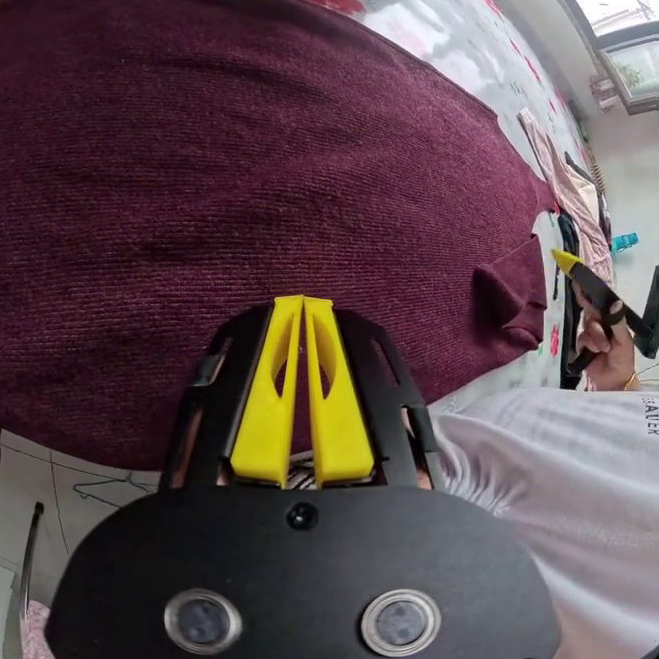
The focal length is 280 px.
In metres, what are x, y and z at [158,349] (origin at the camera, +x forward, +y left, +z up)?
(0.159, 0.109, -0.015)

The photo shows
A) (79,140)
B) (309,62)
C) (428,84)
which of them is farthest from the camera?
(428,84)

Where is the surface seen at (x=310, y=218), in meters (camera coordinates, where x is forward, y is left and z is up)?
(0.208, 0.014, 0.086)

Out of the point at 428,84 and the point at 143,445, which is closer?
the point at 143,445

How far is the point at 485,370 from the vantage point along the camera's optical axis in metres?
0.350

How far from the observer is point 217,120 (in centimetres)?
16.9

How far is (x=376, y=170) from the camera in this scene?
0.780ft

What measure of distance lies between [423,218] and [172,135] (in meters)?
0.249

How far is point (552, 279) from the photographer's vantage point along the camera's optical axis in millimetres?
553

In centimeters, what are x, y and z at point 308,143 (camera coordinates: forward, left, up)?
(20.6, 1.6, 15.8)

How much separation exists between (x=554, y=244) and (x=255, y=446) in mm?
820

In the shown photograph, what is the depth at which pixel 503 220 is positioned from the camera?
380 millimetres

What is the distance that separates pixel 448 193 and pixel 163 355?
0.339 meters

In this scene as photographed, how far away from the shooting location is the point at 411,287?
26.9 cm

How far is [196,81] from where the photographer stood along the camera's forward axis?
0.154m

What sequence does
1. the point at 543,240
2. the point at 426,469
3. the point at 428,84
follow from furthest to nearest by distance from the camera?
the point at 543,240
the point at 428,84
the point at 426,469

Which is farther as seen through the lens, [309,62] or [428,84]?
[428,84]

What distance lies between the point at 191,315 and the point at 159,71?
206 mm

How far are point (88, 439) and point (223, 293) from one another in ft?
0.482

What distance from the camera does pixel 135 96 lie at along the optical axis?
133mm

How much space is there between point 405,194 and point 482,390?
0.954ft

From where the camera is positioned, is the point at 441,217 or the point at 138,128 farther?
the point at 441,217

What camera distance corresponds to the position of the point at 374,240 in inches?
9.55
